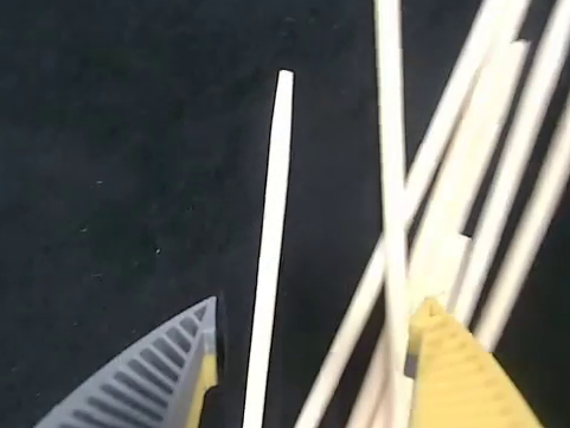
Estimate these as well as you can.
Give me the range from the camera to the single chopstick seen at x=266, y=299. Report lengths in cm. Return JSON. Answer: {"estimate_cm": 16.6}
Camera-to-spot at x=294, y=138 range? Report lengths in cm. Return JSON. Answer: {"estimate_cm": 16.3}
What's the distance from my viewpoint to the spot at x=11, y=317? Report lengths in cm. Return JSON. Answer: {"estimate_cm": 15.6}
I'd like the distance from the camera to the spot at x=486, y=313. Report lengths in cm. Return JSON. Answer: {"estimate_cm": 17.7}
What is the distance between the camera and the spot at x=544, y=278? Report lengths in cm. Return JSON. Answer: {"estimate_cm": 17.9}
